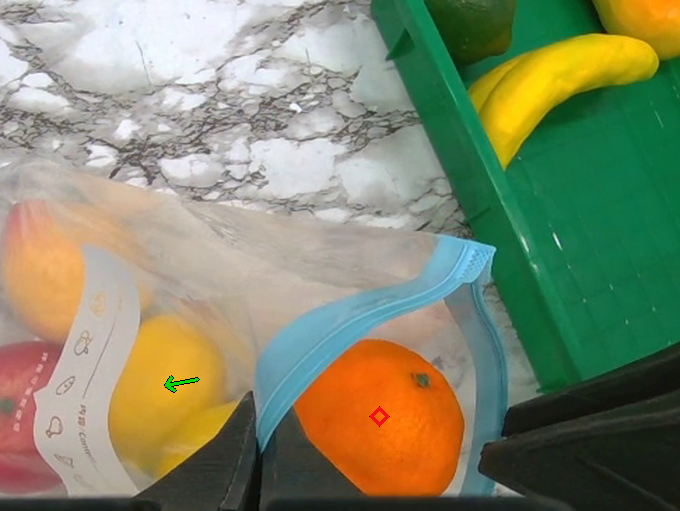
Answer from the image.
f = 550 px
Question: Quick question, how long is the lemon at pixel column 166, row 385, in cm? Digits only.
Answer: 7.5

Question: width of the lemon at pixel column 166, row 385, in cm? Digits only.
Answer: 4.4

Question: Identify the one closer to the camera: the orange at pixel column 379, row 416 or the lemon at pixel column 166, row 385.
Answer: orange

